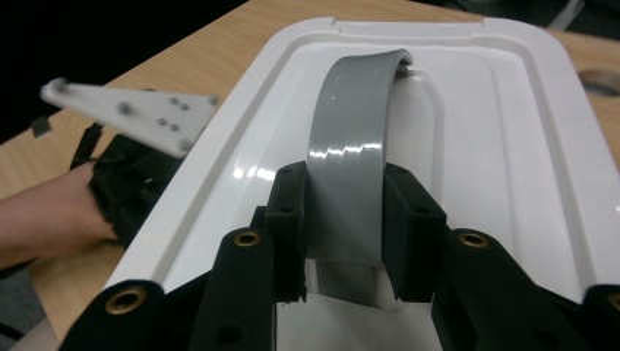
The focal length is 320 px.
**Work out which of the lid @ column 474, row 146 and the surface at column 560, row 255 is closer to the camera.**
surface at column 560, row 255

